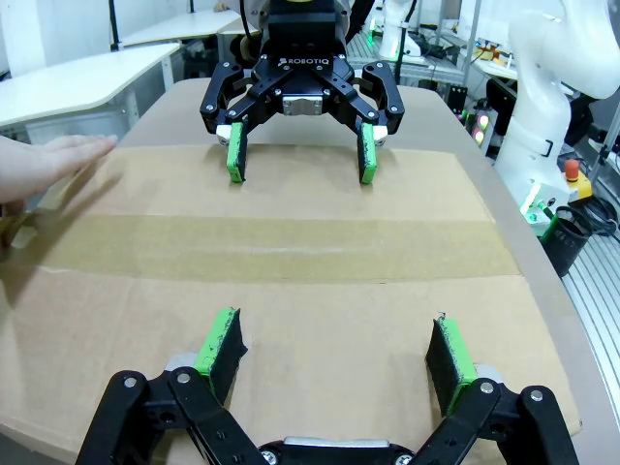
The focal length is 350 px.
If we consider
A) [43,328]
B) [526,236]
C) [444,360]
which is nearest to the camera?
[444,360]

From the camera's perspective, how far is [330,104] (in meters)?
0.262

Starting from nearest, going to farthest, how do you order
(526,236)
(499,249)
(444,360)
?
(444,360)
(499,249)
(526,236)

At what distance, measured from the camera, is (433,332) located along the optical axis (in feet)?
0.445

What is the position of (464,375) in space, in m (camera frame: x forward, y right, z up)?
(0.099, 0.049, -0.044)

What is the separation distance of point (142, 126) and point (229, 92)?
36.1 centimetres

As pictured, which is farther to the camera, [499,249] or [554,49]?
[554,49]

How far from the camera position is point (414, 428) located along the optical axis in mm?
121

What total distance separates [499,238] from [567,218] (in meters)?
0.457

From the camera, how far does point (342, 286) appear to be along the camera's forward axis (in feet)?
0.576

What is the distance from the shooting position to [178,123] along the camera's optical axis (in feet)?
1.793

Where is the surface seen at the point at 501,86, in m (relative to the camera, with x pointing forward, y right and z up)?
(1.686, 1.103, 0.871)

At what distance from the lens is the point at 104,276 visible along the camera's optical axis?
0.170 metres

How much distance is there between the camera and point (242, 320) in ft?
0.518

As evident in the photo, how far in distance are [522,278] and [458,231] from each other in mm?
51

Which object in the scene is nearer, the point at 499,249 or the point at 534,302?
the point at 534,302

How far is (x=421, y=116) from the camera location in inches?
23.71

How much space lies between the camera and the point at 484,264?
0.193 meters

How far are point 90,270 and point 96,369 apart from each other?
0.213 feet

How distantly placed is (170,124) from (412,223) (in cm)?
48.5

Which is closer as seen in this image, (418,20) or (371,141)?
(371,141)

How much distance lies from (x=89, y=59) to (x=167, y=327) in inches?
55.50

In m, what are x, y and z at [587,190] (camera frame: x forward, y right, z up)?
(0.608, 0.623, 0.106)
